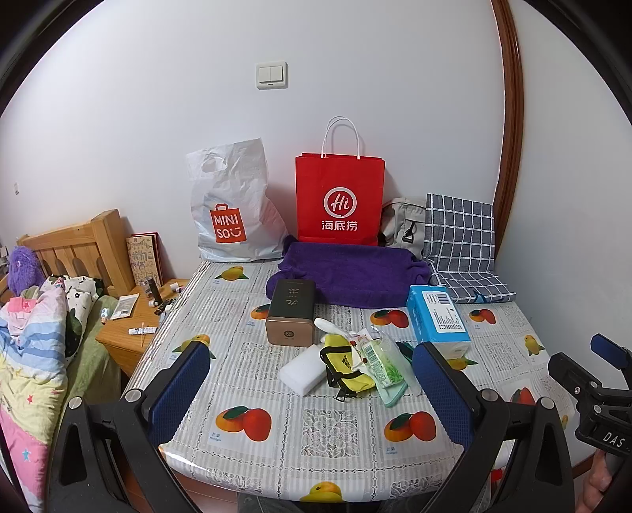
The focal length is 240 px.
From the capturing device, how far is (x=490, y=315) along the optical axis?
472 mm

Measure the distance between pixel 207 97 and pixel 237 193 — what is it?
38.6cm

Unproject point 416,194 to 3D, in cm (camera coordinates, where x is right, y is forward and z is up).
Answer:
(34.0, 70.9, 26.0)

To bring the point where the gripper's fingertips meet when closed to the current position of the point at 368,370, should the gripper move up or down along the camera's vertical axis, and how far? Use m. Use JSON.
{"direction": "down", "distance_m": 0.109}

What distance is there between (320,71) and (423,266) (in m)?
0.618

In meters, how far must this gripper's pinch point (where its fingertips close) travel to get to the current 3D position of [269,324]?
0.283

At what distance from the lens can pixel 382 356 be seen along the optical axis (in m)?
0.331

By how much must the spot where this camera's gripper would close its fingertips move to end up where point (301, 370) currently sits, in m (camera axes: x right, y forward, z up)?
(-0.016, 0.215, -0.109)

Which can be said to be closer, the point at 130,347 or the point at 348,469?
the point at 348,469

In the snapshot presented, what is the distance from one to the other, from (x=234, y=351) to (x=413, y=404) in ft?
1.057

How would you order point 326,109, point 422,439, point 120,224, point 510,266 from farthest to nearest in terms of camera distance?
point 120,224, point 510,266, point 326,109, point 422,439

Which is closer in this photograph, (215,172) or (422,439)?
(422,439)

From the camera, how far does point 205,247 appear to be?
63.5 cm

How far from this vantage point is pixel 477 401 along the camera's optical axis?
0.060 meters

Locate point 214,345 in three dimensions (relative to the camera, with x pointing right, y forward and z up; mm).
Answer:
(-184, 417, -134)

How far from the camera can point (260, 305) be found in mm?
515

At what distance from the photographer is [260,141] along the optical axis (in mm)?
481

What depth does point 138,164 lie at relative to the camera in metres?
0.644

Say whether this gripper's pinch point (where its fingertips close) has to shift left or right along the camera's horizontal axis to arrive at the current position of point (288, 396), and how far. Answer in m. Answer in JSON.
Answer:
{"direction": "left", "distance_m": 0.037}

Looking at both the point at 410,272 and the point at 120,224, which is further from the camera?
the point at 120,224

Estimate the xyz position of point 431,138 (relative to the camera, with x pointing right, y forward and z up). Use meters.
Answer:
(0.374, 0.604, 0.424)

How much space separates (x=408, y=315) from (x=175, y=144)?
2.772 ft

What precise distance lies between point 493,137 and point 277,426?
101.2 cm

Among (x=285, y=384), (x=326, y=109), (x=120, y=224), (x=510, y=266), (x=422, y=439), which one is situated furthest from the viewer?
(x=120, y=224)

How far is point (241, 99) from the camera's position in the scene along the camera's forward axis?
1.825ft

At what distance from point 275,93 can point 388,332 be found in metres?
0.694

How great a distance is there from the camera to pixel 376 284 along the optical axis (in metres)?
0.572
